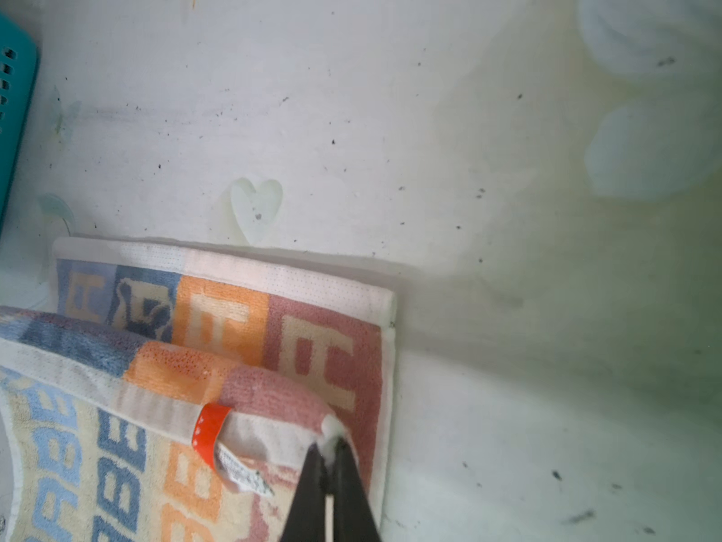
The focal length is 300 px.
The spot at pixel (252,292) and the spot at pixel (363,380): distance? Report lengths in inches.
2.8in.

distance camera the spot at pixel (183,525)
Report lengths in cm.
15.7cm.

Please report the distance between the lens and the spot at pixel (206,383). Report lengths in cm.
11.6cm.

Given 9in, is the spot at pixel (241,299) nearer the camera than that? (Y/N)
Y.

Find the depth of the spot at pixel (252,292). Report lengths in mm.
157mm.

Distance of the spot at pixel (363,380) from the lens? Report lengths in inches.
5.4in.

